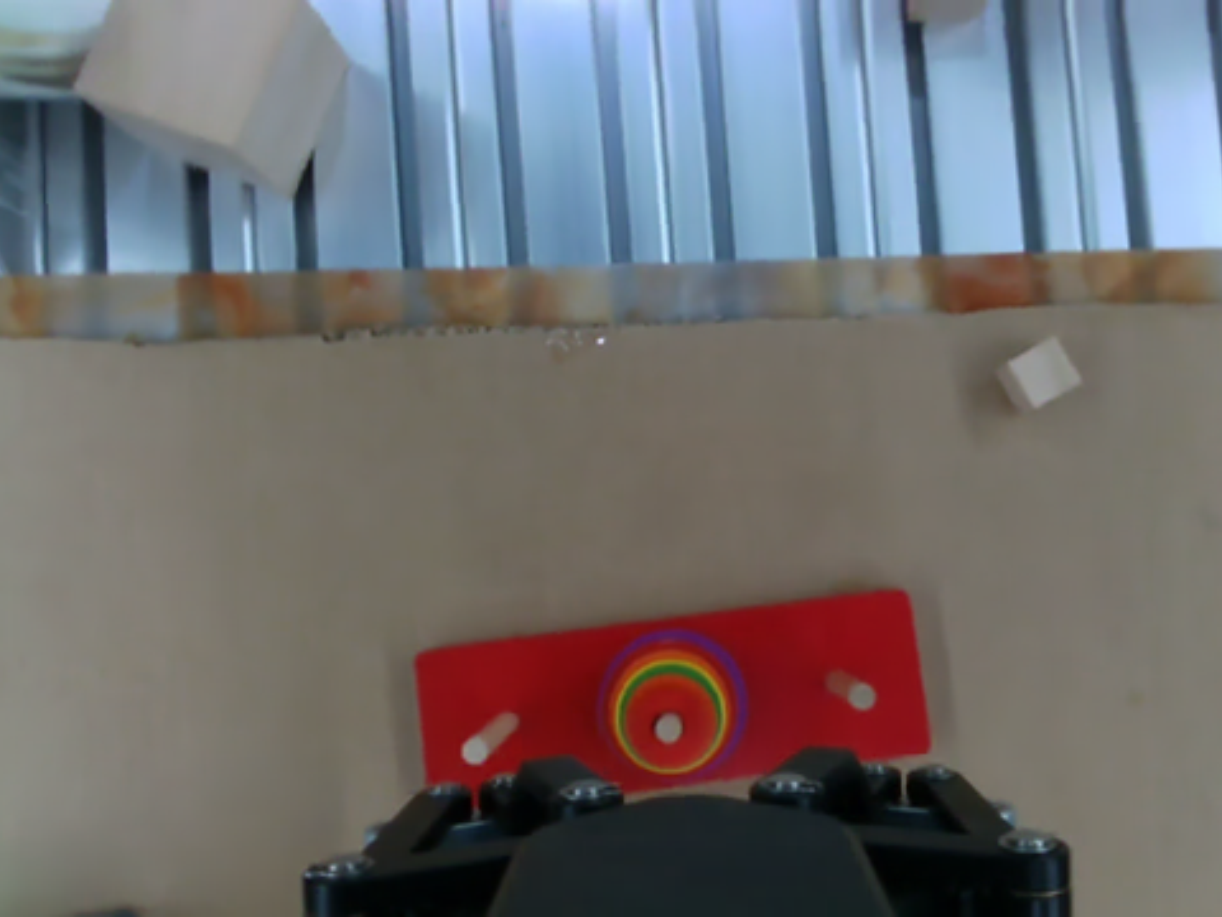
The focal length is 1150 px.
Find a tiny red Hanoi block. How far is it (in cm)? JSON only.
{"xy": [681, 701], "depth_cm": 36.6}
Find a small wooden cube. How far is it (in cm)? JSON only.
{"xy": [1037, 378], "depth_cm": 41.6}
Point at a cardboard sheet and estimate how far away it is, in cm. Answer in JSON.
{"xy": [245, 518], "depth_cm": 43.1}
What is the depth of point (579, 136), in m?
0.451
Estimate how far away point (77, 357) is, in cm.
43.6
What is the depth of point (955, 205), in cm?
44.9
